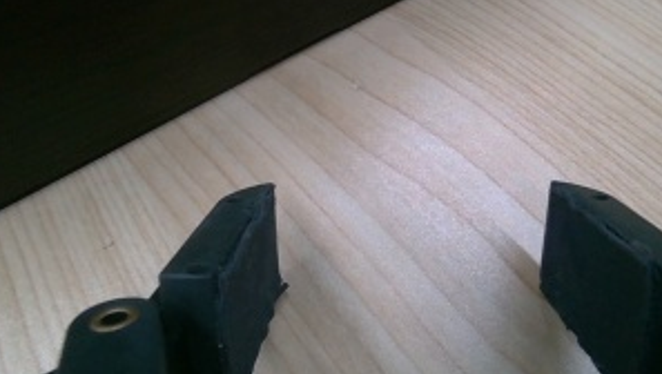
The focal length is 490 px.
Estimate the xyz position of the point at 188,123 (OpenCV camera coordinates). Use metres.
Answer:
(-0.038, -0.017, 0.132)

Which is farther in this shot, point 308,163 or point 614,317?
point 308,163

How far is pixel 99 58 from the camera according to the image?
10.6 centimetres

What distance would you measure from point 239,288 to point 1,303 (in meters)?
0.07

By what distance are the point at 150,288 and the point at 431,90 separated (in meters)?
0.09

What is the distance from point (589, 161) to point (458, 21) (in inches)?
2.33

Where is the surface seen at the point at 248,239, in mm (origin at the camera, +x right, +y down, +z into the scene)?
(-12, 8, 74)

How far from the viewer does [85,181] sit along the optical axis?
12.5cm

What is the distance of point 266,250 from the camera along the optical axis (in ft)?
0.28

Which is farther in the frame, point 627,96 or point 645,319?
point 627,96

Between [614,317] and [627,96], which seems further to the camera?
[627,96]

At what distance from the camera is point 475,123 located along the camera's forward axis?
0.413 ft

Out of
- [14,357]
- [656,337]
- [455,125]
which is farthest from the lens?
[455,125]

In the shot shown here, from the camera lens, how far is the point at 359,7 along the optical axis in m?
0.14

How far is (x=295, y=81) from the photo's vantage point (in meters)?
0.14

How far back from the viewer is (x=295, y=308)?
10.5 centimetres

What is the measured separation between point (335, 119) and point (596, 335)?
0.08 m

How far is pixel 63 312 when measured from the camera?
109 millimetres

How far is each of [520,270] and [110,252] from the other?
9.3 cm

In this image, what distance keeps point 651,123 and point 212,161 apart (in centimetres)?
11.5

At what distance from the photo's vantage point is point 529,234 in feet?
0.36

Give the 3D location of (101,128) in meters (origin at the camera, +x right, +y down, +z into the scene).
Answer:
(-0.055, -0.014, 0.120)

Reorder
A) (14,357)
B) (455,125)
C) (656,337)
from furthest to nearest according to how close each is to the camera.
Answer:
(455,125), (14,357), (656,337)
